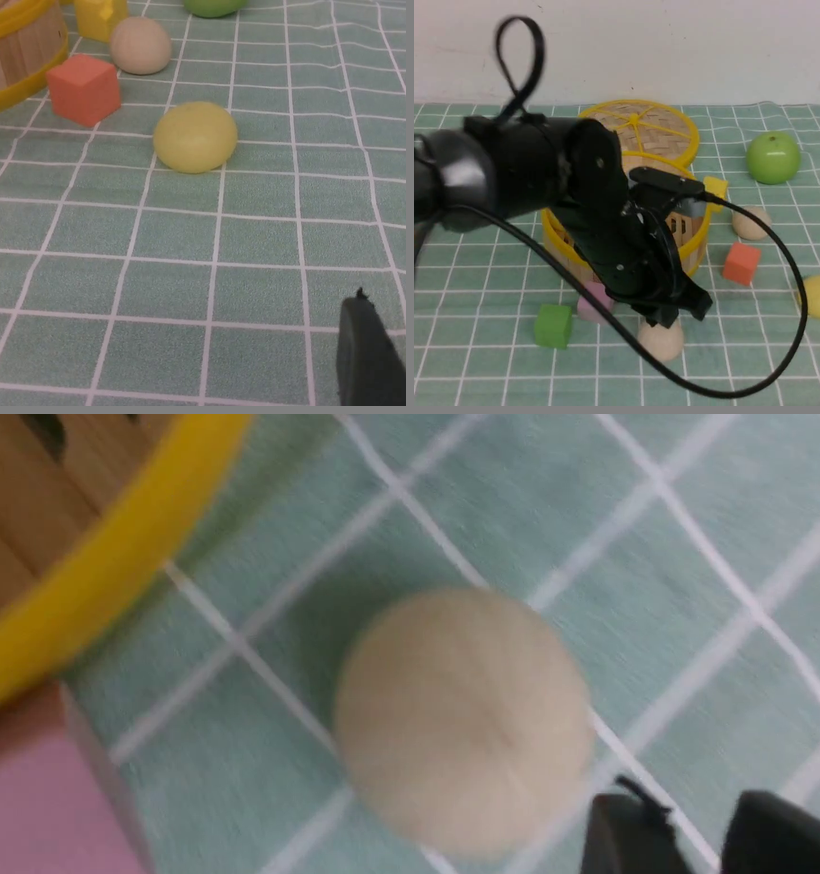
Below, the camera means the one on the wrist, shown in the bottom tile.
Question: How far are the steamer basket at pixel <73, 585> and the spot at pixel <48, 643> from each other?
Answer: 0.4 inches.

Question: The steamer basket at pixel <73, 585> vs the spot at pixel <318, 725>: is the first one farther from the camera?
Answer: No.

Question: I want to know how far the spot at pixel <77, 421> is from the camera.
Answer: 6.4 inches.

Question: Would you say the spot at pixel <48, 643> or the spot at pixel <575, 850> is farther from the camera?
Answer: The spot at pixel <575, 850>.

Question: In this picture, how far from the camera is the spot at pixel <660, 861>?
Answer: 3.9 inches.

